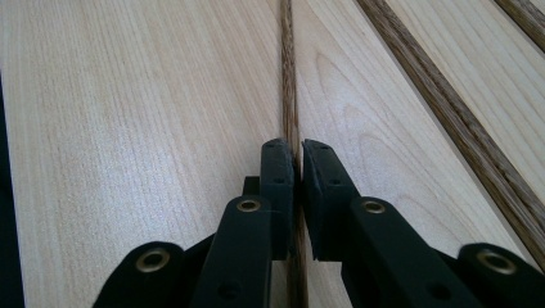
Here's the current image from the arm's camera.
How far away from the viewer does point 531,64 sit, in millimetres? Roughly 140 mm
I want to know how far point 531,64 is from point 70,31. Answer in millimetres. Roughly 231 mm
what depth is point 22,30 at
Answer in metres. Roughly 0.13 m
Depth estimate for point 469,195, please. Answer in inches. Roughly 4 in
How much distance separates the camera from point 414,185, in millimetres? Roughly 115 mm
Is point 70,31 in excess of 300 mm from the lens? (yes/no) No
